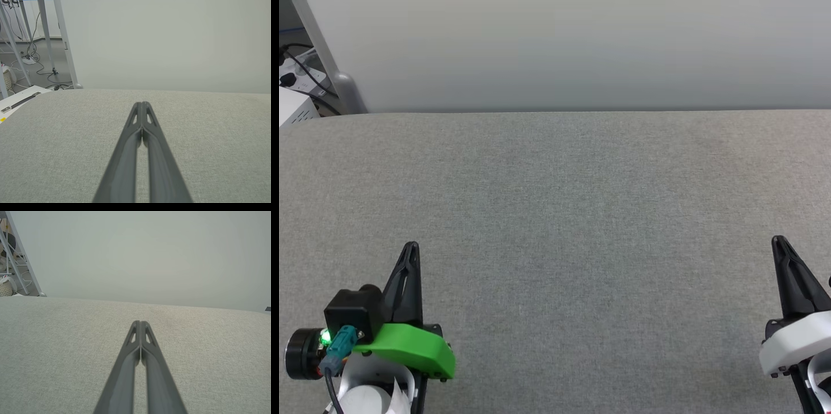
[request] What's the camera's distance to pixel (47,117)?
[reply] About 0.316 meters
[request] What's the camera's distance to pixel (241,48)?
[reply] About 0.523 meters
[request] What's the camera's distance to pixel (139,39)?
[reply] About 0.541 meters
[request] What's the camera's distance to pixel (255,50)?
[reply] About 0.523 meters
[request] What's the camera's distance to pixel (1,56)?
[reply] About 1.624 meters
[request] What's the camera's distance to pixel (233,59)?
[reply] About 0.551 meters
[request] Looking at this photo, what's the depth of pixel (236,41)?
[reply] About 0.510 meters
